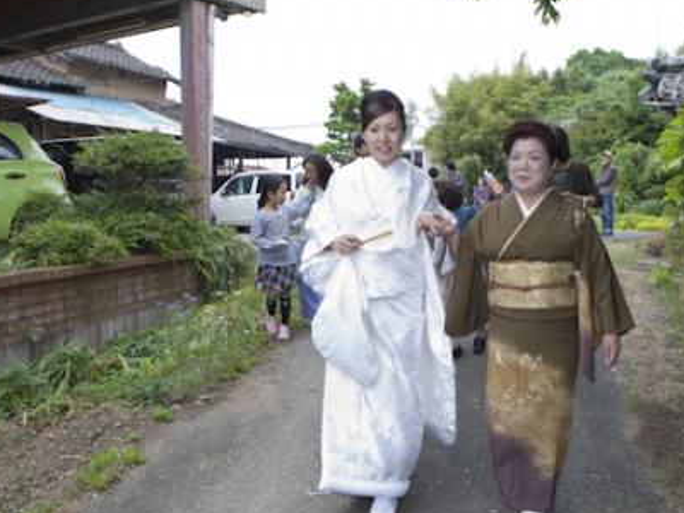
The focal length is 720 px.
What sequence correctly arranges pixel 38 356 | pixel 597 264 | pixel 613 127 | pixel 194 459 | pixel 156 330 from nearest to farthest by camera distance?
pixel 597 264 → pixel 194 459 → pixel 38 356 → pixel 156 330 → pixel 613 127

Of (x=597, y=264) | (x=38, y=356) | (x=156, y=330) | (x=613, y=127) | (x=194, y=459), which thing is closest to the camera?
(x=597, y=264)

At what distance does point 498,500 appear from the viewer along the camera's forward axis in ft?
12.0

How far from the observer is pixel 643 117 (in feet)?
89.1

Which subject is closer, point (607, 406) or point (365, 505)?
point (365, 505)

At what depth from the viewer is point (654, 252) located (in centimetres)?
1169

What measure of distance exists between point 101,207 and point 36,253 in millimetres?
1269

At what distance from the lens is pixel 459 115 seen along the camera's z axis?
32.9 m

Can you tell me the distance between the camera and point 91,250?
237 inches

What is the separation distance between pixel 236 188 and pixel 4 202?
1213cm

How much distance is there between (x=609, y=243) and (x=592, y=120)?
1643 cm

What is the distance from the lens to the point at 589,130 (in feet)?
92.2

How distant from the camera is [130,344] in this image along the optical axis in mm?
6375

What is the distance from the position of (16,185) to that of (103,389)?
10.5ft

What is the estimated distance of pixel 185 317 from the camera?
22.8ft

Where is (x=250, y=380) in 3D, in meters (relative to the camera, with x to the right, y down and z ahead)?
(-0.73, 1.00, 5.90)

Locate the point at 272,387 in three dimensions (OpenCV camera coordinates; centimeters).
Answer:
(-54, 102, 571)

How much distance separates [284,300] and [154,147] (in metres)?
1.93

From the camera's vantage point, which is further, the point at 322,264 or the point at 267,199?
the point at 267,199

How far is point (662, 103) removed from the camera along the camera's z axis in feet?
36.7

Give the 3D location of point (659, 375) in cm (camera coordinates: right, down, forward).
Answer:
(249, 93, 552)

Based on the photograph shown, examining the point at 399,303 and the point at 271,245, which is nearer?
the point at 399,303

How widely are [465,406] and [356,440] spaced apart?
6.07 feet
